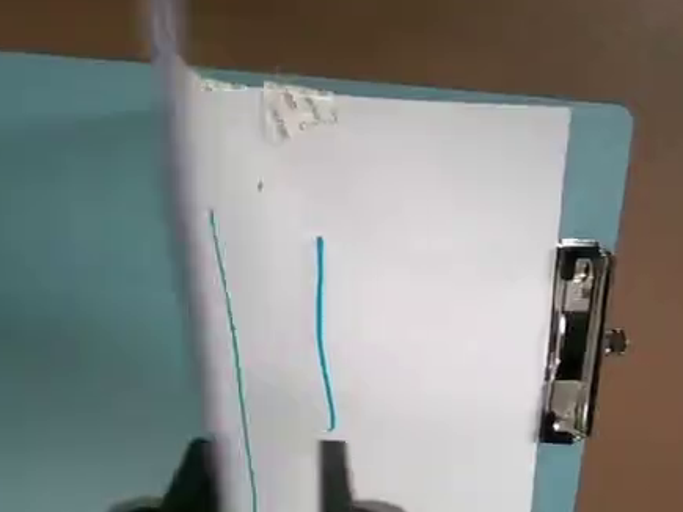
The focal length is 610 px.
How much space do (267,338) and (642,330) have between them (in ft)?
0.603

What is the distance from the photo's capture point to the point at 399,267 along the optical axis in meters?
0.268

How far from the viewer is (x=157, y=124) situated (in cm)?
23.9

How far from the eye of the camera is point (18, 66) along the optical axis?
225 mm

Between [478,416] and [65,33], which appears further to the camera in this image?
[478,416]

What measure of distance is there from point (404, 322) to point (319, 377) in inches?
1.76

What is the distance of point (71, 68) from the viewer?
23.0 cm

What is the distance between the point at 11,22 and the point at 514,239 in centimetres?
22.3

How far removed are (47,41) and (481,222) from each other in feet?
0.627

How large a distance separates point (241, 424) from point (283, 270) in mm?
65

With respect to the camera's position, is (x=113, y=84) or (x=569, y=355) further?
(x=569, y=355)

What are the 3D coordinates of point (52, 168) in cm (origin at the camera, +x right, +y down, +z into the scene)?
(-11.3, -3.4, 23.3)

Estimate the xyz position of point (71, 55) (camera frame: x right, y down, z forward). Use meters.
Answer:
(-0.104, -0.077, 0.229)

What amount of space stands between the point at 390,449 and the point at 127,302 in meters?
0.136

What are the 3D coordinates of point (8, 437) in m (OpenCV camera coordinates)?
(-0.140, 0.076, 0.245)

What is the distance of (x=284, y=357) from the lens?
25.6 cm

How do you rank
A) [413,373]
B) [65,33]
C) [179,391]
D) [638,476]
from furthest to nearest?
[638,476] > [413,373] > [179,391] > [65,33]

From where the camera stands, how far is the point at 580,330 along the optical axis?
0.958 feet

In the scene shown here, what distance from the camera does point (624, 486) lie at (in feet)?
1.030

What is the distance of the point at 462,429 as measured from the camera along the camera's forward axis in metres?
0.288

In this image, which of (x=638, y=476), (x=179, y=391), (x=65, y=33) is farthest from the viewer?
(x=638, y=476)

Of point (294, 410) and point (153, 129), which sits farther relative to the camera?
point (294, 410)

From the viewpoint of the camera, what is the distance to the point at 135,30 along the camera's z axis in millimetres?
233
